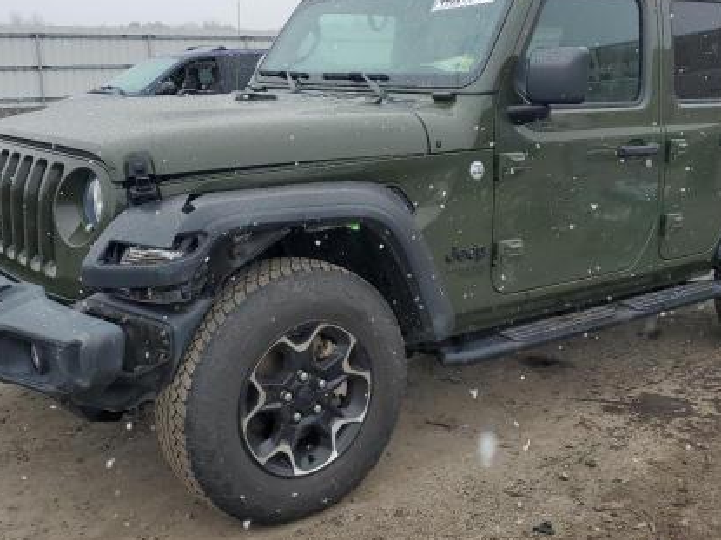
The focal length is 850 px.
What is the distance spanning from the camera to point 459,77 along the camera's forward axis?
3.32 metres

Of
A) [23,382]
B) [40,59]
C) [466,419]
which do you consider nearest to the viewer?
[23,382]

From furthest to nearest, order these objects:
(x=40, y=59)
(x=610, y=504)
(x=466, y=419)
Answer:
(x=40, y=59) → (x=466, y=419) → (x=610, y=504)

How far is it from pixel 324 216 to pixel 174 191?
0.48 meters

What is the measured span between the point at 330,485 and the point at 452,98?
1.52m

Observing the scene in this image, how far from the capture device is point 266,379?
2.87 metres

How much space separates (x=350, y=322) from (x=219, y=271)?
1.57 ft

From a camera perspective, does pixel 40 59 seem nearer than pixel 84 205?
No

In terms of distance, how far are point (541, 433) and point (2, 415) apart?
245cm

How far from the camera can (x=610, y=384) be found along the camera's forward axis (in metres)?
4.37

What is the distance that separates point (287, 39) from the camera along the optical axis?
14.1 feet

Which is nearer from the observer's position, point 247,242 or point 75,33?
point 247,242

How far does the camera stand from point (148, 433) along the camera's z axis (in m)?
3.75

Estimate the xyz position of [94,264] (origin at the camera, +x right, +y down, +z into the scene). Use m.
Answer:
(-0.79, -0.02, 2.54)

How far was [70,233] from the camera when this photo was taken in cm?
284

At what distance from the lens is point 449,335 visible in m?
3.28

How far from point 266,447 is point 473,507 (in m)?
0.80

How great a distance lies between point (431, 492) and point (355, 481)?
0.33 metres

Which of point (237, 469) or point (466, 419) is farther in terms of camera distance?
point (466, 419)

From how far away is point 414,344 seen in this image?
335 cm

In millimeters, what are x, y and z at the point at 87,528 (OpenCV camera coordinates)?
(-953, 904, 3018)

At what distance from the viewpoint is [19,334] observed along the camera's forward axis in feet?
8.47

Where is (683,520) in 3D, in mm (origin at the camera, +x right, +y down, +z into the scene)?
(1139, 881, 2996)
